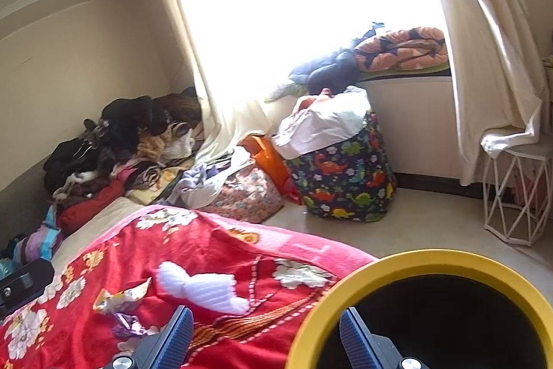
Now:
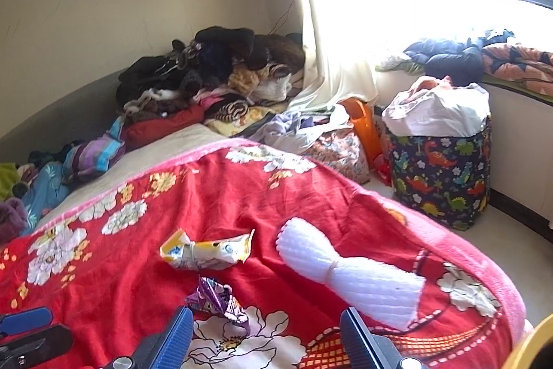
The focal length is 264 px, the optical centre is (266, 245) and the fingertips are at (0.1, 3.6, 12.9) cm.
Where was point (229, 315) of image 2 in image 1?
[136, 332]
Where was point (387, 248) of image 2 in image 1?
[235, 263]
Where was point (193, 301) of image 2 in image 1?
[116, 331]
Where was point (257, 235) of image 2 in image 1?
[153, 280]
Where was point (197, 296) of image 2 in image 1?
[117, 327]
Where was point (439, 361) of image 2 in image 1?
[270, 328]
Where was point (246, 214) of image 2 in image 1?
[146, 268]
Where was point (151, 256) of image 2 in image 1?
[90, 312]
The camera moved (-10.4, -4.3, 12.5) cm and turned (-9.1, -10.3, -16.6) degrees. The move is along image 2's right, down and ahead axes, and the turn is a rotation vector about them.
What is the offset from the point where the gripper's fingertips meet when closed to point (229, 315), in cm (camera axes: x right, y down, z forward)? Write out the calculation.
Same point in image 1: (136, 332)
Lens distortion: too large to triangulate
Depth ≈ 22.3 cm
Right of the camera ≈ -3.2 cm
Down from the camera ≈ 6.1 cm
Offset = (right, down, depth) - fingertips = (-3.2, 6.1, 22.3) - (0.1, 3.6, 12.9) = (-3.3, 2.5, 9.4) cm
Between the fingers? no
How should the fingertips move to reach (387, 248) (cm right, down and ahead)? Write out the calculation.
Same point in image 1: (235, 263)
Lens distortion: too large to triangulate
Depth ≈ 26.4 cm
Right of the camera ≈ 13.0 cm
Down from the camera ≈ 0.4 cm
Offset = (right, down, depth) - fingertips = (13.0, 0.4, 26.4) - (0.1, 3.6, 12.9) = (12.9, -3.2, 13.5) cm
Between the fingers? no
